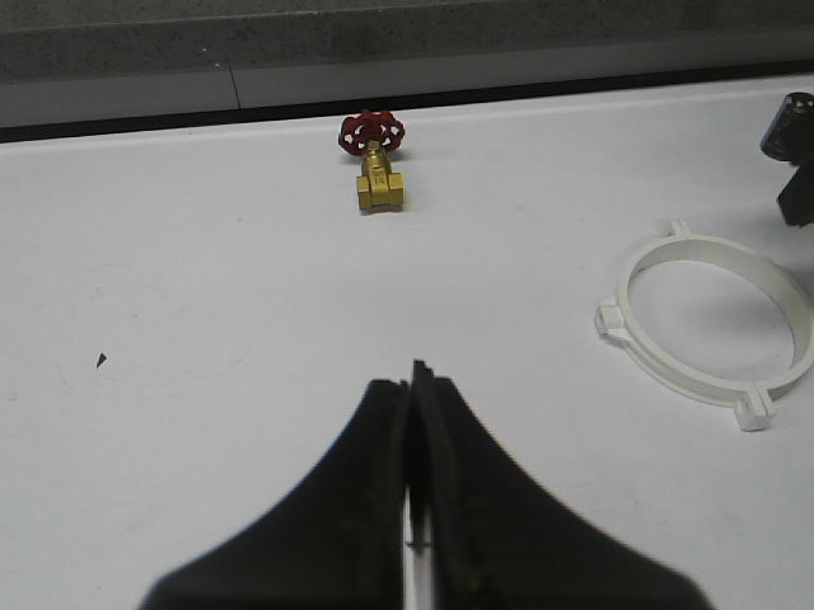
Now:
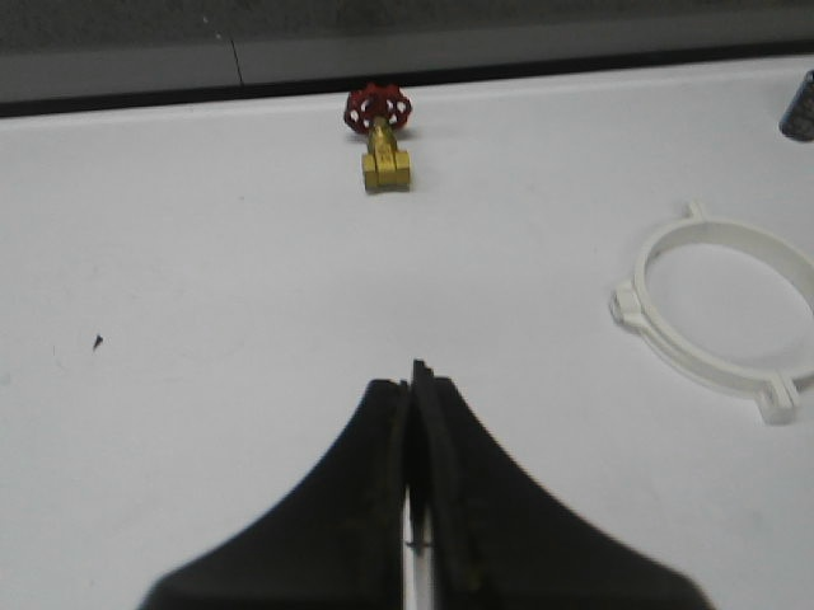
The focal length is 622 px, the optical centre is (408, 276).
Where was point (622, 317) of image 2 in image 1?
[606, 331]
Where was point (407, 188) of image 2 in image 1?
[401, 208]
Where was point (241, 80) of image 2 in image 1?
[239, 105]
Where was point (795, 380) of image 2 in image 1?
[770, 391]
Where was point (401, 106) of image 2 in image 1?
[394, 130]
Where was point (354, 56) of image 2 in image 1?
[348, 81]
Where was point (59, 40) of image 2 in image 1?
[64, 68]
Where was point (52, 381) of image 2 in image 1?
[58, 398]
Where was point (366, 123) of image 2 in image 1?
[361, 146]
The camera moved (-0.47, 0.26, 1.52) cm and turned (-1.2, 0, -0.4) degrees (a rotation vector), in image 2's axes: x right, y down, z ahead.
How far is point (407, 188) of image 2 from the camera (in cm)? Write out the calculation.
In image 1: (401, 208)
Lens distortion: small
Corrected for the turn = (401, 208) rotated by (1.2, 0, 0.4) degrees = (402, 195)
Disparity in y = 195 - 188 = 7 px, too small to triangulate
Estimated depth ≈ 46.1 cm
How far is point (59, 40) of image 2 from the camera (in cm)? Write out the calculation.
In image 1: (64, 68)
Lens distortion: small
Corrected for the turn = (64, 68) rotated by (1.2, 0, 0.4) degrees = (63, 51)
Disparity in y = 51 - 40 = 11 px
Pixels from centre = 51 - 276 = -225 px
Depth = (focal length × move down - pixels from centre × move ahead) / disparity = (622 × 0.26 - (-225) × 1.52) / 11 = (161.72 - (-342)) / 11 = 503.72 / 11 = 45.8 cm
